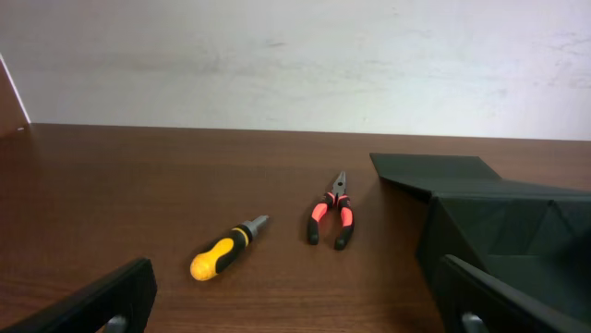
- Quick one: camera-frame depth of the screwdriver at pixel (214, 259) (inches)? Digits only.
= 11.0
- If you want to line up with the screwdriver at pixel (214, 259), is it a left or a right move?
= left
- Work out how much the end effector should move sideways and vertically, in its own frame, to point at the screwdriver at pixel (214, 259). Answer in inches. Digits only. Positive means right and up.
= (-3.0, -5.1)
